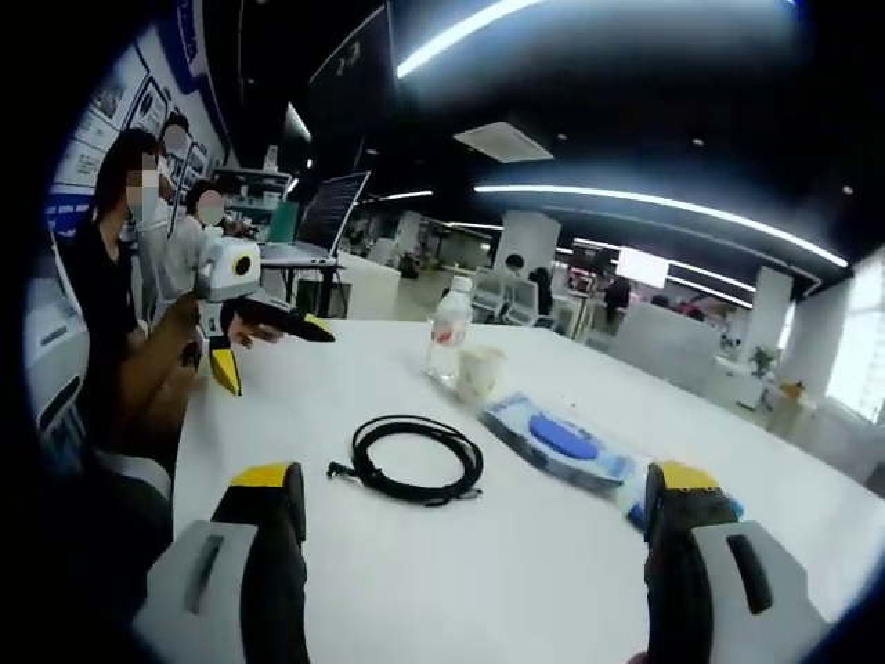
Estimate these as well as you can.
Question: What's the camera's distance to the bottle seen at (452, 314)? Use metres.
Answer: About 0.471m

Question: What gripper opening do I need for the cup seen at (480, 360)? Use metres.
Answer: About 0.059m

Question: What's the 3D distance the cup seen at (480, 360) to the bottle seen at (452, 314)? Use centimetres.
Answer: About 10.0cm

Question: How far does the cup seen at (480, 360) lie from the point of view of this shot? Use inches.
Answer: About 16.2in

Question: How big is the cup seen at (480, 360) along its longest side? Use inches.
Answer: About 3.5in

